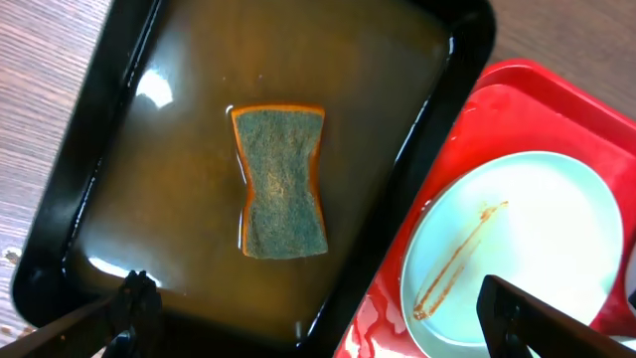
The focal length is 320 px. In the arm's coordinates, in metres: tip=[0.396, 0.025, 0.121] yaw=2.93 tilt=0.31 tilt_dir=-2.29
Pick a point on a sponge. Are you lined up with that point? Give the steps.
Sponge: pixel (283, 179)
Spot straight below the gripper: (290, 202)
Offset right in the image ≈ -0.004 m
Offset up in the image ≈ 0.014 m
Image right, in the arm's axes = (cos(yaw), sin(yaw)) = (cos(2.93), sin(2.93)) = (-0.978, 0.210)
Image up, in the arm's axes = (-sin(yaw), cos(yaw)) = (-0.210, -0.978)
Move = offset right · image right + offset up · image up = -0.004 · (-0.978, 0.210) + 0.014 · (-0.210, -0.978) = (0.001, -0.015) m
Goal = tip + move = (0.396, 0.025) + (0.001, -0.015) = (0.397, 0.010) m
Length of the move = √(0.001² + (-0.015)²) = 0.015 m
Lined up (within 0.02 m)? 0.015 < 0.02, so yes
